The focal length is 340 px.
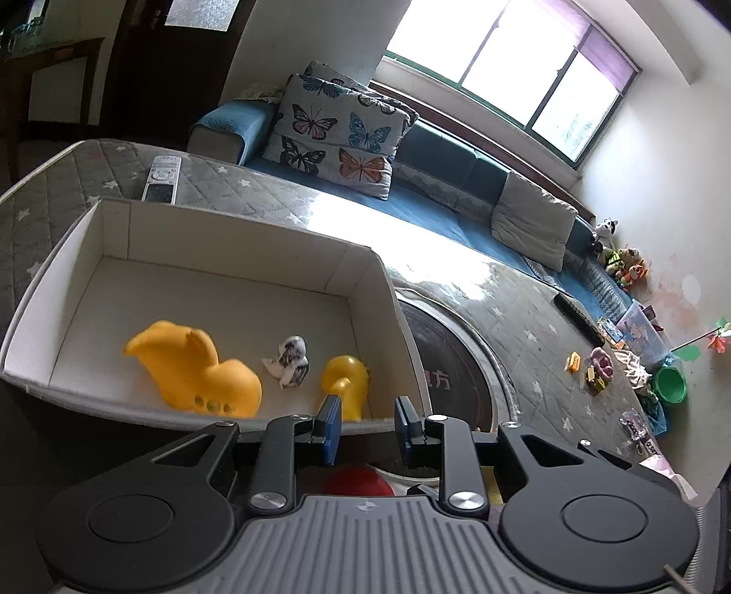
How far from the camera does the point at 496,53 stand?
190.7 cm

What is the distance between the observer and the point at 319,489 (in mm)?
220

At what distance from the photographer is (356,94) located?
131.9 centimetres

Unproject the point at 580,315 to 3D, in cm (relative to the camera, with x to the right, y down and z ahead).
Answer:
(47.6, -1.3, 65.7)

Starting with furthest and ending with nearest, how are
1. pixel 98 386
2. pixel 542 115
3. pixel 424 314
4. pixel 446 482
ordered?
pixel 542 115, pixel 424 314, pixel 98 386, pixel 446 482

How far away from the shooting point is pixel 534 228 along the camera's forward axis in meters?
1.889

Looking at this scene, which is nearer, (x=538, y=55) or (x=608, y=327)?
(x=608, y=327)

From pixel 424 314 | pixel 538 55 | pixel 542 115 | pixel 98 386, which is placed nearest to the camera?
pixel 98 386

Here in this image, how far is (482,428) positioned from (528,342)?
0.739ft

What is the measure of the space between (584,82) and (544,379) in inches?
123.20

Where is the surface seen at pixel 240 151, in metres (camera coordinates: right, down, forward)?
(-0.447, -0.596, 1.025)

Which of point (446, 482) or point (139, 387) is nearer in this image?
point (446, 482)

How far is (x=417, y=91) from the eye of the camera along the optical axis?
201.9 centimetres

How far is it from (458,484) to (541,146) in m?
3.061

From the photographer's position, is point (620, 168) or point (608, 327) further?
point (620, 168)

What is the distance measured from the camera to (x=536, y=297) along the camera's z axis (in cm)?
64.2

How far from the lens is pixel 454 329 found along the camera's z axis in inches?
17.16

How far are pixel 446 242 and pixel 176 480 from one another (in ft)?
2.011

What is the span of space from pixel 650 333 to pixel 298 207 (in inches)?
81.17

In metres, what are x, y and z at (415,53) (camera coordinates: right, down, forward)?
(0.353, -1.996, 1.934)

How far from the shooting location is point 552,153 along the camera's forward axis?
2360 mm

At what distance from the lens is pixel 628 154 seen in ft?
6.407

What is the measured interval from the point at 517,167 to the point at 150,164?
2363 millimetres
